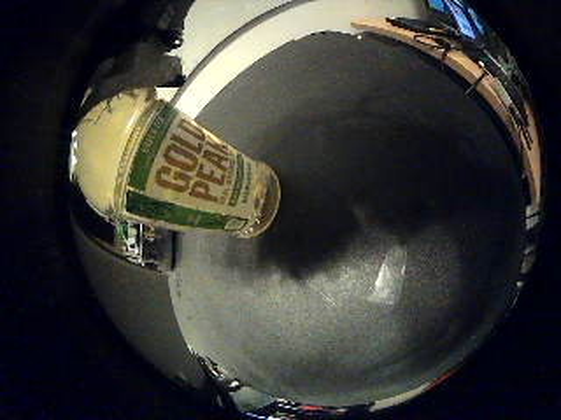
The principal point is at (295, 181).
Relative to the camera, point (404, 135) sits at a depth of 4 inches.
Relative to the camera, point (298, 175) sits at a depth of 5 inches.
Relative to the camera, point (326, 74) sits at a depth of 6 inches.
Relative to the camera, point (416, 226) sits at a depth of 3 inches.
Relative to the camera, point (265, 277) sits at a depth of 4 inches.
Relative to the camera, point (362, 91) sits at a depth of 5 inches.
